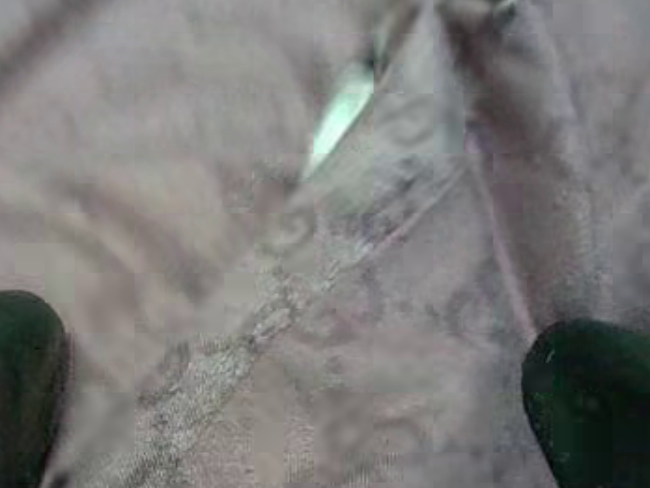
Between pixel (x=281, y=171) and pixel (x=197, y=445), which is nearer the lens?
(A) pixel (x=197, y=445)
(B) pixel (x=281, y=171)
(A) pixel (x=197, y=445)

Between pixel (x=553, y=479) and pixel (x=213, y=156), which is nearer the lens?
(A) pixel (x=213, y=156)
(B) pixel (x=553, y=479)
(B) pixel (x=553, y=479)

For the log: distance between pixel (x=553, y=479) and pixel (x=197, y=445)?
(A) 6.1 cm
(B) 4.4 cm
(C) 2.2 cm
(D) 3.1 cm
(B) 4.4 cm

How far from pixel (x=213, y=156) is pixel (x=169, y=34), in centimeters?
2.3 cm

